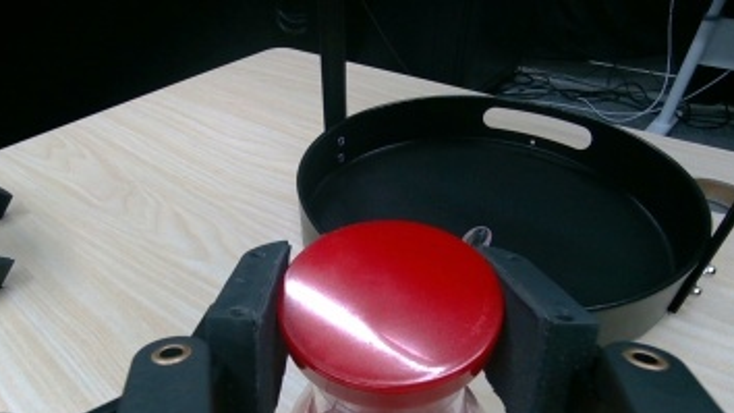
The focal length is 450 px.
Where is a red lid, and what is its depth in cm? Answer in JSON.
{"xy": [392, 306], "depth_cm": 8.1}
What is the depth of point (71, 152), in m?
0.428
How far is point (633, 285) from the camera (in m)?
0.267
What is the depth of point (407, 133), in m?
0.405
